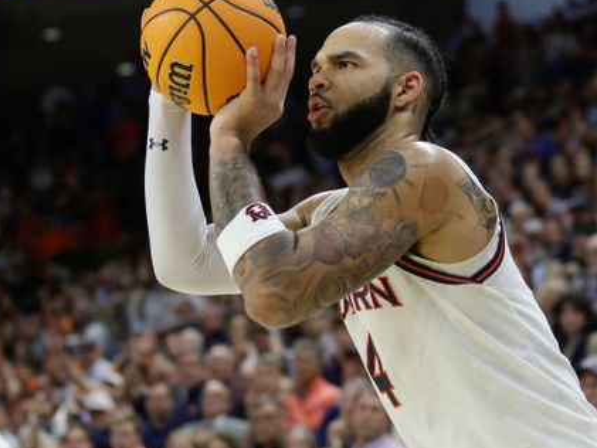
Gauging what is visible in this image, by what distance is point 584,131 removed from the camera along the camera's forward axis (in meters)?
13.5

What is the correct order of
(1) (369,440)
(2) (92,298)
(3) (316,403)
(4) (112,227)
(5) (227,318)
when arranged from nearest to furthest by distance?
1. (1) (369,440)
2. (3) (316,403)
3. (5) (227,318)
4. (2) (92,298)
5. (4) (112,227)

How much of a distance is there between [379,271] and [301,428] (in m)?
5.12

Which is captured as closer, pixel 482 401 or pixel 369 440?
pixel 482 401

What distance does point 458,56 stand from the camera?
62.0 ft

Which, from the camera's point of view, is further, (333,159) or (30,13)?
(30,13)

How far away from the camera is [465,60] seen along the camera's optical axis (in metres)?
18.6

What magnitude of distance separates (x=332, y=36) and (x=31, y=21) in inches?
801

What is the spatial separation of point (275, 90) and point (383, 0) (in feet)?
60.5

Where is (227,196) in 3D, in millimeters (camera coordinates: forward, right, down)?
(3315, -146, -57)

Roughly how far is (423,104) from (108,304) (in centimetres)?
1309

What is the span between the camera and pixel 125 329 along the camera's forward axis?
15892 millimetres

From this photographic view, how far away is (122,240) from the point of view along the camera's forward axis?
783 inches

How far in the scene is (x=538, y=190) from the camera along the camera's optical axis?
12.5m

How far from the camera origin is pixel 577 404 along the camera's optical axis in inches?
131

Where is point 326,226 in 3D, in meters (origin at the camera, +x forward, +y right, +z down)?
(3.21, 0.06, 0.00)

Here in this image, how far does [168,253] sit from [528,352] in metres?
0.95

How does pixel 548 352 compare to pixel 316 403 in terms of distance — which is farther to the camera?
pixel 316 403

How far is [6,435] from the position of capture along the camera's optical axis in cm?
1119

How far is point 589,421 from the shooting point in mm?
3320

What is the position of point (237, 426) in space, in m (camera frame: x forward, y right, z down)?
(9.16, -0.35, 1.15)

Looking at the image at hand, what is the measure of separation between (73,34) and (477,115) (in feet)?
28.7

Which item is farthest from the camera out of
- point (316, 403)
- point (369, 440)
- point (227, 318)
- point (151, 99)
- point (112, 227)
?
point (112, 227)
